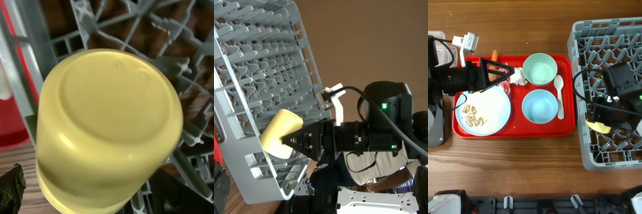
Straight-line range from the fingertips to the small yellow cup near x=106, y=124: 3.7 cm.
